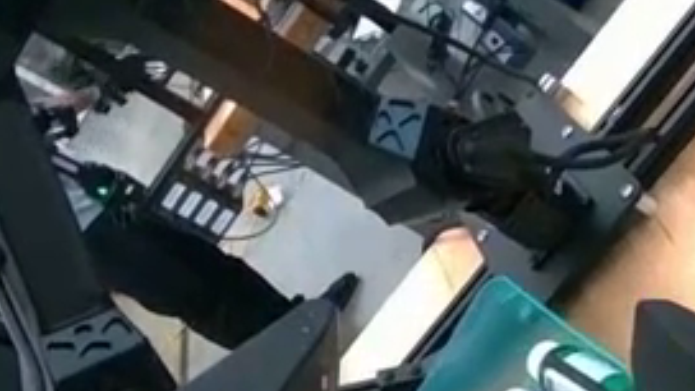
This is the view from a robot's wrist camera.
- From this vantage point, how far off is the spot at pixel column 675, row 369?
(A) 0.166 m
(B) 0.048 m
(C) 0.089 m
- C
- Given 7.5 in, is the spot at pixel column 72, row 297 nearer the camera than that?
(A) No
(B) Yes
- A
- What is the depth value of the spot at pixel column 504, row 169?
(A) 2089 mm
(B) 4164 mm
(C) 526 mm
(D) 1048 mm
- C
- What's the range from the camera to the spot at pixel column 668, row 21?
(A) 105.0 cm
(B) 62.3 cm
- B
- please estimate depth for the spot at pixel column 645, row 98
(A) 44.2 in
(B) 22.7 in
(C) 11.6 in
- B
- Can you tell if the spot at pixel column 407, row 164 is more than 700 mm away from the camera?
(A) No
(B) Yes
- A
